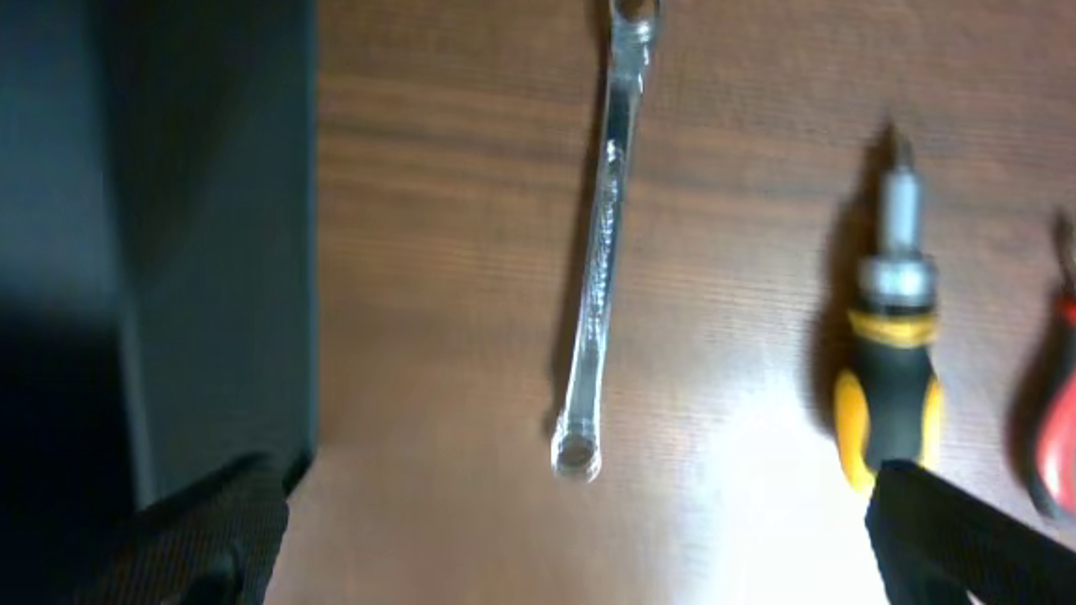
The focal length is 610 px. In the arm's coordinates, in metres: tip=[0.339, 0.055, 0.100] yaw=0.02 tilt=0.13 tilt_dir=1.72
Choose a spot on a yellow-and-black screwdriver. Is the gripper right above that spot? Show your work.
Yellow-and-black screwdriver: pixel (890, 372)
Spot straight below the gripper: (582, 269)
Error right in the picture ≈ 0.095 m
Error up in the picture ≈ -0.025 m
Picture right, in the arm's axes = (cos(yaw), sin(yaw)) = (cos(0.02), sin(0.02)) = (1.000, 0.020)
Picture up, in the arm's axes = (-sin(yaw), cos(yaw)) = (-0.020, 1.000)
Move = error right × picture right + error up × picture up = 0.095 × (1.000, 0.020) + (-0.025) × (-0.020, 1.000) = (0.096, -0.023) m
New position = tip + move = (0.339, 0.055) + (0.096, -0.023) = (0.435, 0.032) m
Length of the move = √(0.096² + (-0.023)²) = 0.099 m
Lined up (within 0.02 m)? 0.099 ≥ 0.02, so no
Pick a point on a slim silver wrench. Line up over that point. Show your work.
Slim silver wrench: pixel (604, 213)
Spot straight below the gripper: (582, 269)
Error right in the picture ≈ 0.007 m
Error up in the picture ≈ 0.019 m
Picture right, in the arm's axes = (cos(yaw), sin(yaw)) = (cos(0.02), sin(0.02)) = (1.000, 0.020)
Picture up, in the arm's axes = (-sin(yaw), cos(yaw)) = (-0.020, 1.000)
Move = error right × picture right + error up × picture up = 0.007 × (1.000, 0.020) + 0.019 × (-0.020, 1.000) = (0.007, 0.019) m
New position = tip + move = (0.339, 0.055) + (0.007, 0.019) = (0.346, 0.074) m
Length of the move = √(0.007² + 0.019²) = 0.02025 m
Lined up already (within 0.02 m)? 0.02025 ≥ 0.02, so no
